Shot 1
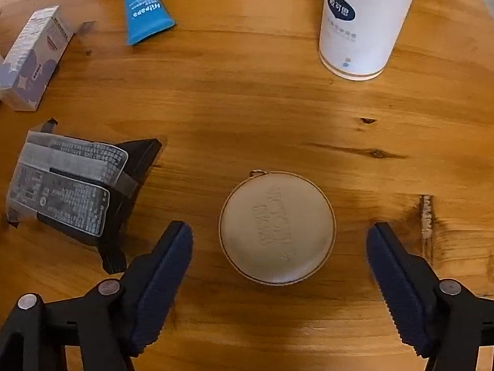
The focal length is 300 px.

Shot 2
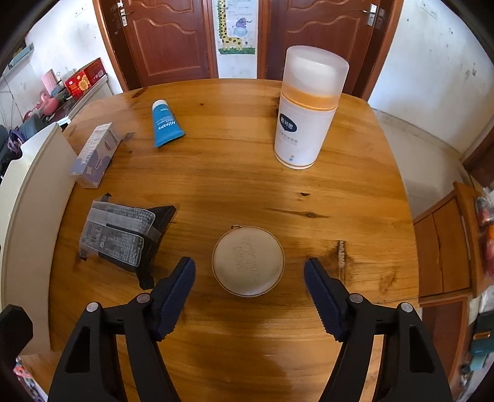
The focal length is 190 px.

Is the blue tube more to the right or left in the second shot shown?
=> Left.
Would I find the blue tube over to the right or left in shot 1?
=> Left.
